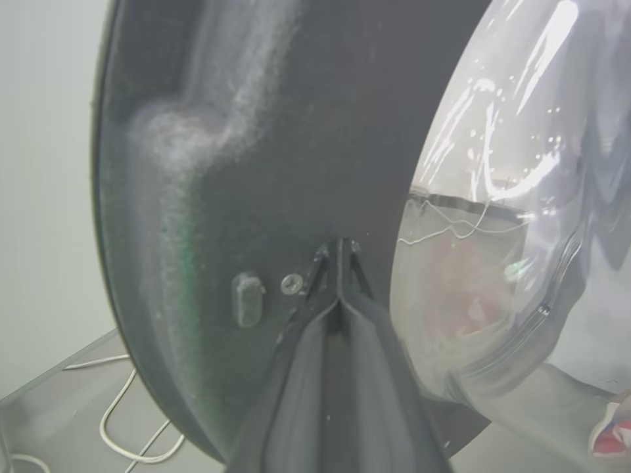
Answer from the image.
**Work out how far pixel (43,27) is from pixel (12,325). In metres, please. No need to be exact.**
Straight line: 0.47 metres.

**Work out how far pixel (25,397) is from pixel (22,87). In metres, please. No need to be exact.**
Straight line: 0.57 metres.

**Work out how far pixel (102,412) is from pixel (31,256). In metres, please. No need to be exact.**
Straight line: 0.31 metres.

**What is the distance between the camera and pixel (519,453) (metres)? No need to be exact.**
Roughly 0.49 metres.

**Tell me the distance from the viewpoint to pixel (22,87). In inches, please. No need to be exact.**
Its depth is about 18 inches.

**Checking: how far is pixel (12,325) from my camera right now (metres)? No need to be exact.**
Depth: 0.57 metres.

